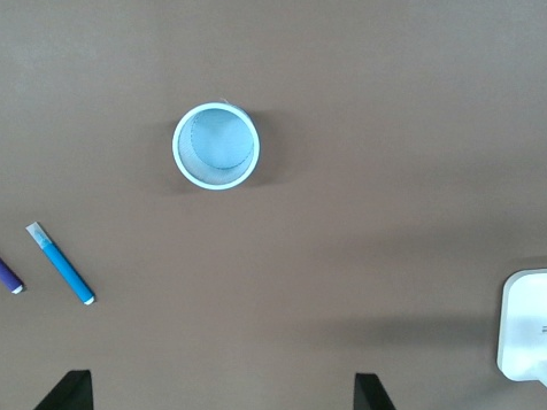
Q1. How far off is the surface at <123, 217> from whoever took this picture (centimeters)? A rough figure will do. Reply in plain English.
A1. Its depth is about 58 centimeters.

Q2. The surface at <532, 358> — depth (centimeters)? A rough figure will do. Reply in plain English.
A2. Approximately 63 centimeters.

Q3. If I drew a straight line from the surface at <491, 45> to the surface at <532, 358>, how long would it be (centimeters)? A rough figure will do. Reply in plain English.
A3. 43 centimeters

